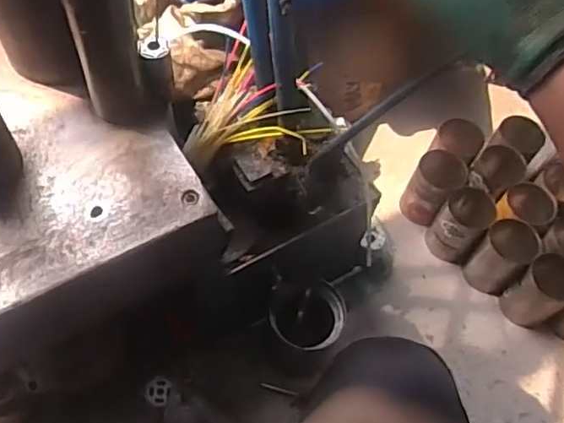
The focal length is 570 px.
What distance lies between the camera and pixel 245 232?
0.800m

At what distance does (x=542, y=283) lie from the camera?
1094 mm

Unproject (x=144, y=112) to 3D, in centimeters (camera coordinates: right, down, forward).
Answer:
(-16.4, -11.6, 68.8)

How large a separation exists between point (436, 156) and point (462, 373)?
39.7 cm

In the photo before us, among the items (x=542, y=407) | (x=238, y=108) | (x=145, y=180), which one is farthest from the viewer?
(x=542, y=407)

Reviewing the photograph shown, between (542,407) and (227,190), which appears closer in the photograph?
(227,190)

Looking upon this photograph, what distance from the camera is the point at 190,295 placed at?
958 millimetres

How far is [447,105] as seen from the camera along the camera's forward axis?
3.918 feet

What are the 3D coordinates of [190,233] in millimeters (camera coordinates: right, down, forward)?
(-154, 39, 953)

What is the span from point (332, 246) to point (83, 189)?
0.535m

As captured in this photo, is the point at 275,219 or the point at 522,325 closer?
the point at 275,219

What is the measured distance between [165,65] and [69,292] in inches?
16.78

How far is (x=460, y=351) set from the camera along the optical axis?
1039 mm

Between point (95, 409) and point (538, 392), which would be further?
point (538, 392)

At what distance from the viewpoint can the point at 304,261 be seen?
1.039 m

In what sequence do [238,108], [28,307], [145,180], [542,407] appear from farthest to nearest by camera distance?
[542,407] > [28,307] > [238,108] > [145,180]

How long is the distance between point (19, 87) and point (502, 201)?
32.51 inches

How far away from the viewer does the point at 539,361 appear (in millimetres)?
1038

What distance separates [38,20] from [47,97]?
0.342ft

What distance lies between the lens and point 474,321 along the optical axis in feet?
3.481

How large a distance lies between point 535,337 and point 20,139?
0.920 metres

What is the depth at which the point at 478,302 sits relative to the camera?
108.2cm

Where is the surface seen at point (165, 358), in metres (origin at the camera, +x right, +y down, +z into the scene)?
(-0.199, 0.252, 0.954)
